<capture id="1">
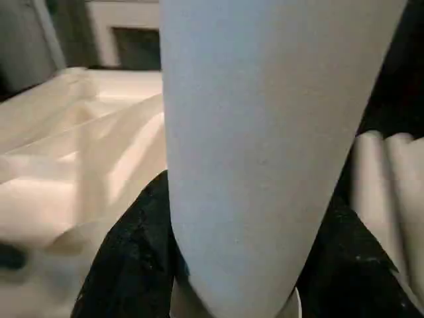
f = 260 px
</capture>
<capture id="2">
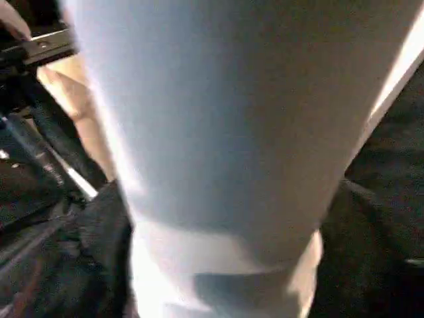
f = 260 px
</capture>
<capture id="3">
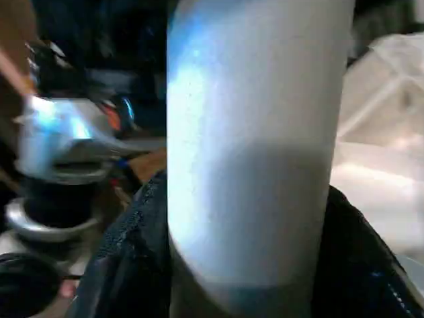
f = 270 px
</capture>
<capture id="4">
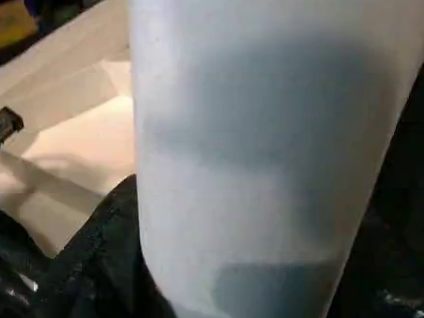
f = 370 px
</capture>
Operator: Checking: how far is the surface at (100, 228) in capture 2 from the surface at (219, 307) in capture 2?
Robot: It's about 3.8 cm.
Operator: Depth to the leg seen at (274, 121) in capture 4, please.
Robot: About 5.1 cm from the camera.
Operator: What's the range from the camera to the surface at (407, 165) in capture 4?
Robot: Somewhere near 20.8 cm.
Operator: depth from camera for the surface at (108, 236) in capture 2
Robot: Looks like 6.8 cm.
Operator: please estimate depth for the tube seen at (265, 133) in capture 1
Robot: About 4.9 cm from the camera.
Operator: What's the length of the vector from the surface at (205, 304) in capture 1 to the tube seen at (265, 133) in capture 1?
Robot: The distance is about 5.5 cm.
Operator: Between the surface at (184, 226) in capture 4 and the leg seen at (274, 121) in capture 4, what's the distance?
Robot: It's about 2.4 cm.
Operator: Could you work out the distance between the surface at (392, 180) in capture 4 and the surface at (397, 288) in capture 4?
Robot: approx 15.2 cm
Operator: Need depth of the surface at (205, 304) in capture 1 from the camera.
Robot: Roughly 7.5 cm from the viewpoint.
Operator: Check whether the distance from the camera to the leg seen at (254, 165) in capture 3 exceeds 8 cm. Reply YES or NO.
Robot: NO
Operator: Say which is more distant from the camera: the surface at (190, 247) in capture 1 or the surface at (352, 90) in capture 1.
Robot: I'd go with the surface at (190, 247) in capture 1.
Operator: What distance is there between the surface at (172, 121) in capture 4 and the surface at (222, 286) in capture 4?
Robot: My estimate is 3.1 cm.
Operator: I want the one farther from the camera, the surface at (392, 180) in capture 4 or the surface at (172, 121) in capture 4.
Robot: The surface at (392, 180) in capture 4 is further.
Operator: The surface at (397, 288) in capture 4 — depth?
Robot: The camera is 6.6 cm from the surface at (397, 288) in capture 4.
